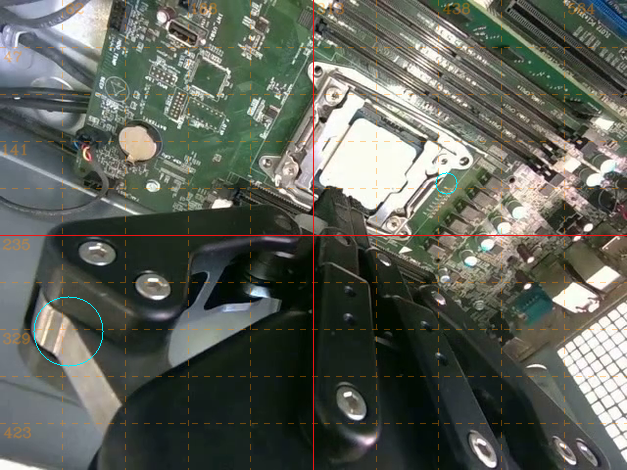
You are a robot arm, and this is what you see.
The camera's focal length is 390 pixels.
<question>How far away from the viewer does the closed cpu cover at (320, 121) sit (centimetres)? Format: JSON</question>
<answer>{"estimate_cm": 19.9}</answer>
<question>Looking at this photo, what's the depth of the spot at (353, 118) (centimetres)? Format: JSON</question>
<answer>{"estimate_cm": 19.8}</answer>
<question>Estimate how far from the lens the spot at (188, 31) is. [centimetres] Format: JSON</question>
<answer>{"estimate_cm": 17.1}</answer>
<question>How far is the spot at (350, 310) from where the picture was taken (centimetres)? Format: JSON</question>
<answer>{"estimate_cm": 8.4}</answer>
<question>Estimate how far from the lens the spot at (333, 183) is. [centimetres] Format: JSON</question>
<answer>{"estimate_cm": 21.5}</answer>
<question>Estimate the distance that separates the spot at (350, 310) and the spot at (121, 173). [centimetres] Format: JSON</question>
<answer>{"estimate_cm": 19.0}</answer>
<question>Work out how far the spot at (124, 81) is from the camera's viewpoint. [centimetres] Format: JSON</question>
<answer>{"estimate_cm": 19.6}</answer>
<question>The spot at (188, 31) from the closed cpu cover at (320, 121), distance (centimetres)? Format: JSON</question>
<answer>{"estimate_cm": 7.3}</answer>
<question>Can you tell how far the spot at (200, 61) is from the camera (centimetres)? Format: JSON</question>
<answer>{"estimate_cm": 19.0}</answer>
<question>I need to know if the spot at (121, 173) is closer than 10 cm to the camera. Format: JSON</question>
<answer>{"estimate": false}</answer>
